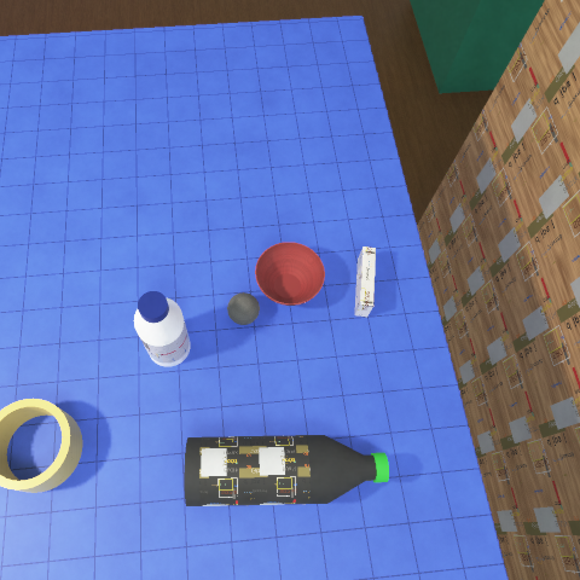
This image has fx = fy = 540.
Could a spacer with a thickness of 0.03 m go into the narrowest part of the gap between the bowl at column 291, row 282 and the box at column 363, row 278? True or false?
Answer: true
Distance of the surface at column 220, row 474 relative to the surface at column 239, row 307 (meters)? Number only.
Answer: 0.20
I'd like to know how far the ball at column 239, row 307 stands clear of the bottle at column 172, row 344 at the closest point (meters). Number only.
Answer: 0.05
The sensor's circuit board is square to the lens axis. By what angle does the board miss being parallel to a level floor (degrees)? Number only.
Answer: 25
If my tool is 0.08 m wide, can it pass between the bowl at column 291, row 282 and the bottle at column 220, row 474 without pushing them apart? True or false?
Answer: true
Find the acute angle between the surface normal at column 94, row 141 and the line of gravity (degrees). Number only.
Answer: 0
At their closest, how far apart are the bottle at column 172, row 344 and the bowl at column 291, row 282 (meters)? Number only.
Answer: 0.10
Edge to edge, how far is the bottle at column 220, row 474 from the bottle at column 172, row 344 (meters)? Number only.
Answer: 0.09
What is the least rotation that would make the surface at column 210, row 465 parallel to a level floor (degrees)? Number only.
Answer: 2
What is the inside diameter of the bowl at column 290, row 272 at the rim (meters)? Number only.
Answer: 0.08
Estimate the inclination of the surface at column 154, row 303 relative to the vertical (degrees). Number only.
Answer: 90
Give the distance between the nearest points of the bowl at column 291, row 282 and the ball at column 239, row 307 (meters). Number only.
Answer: 0.01
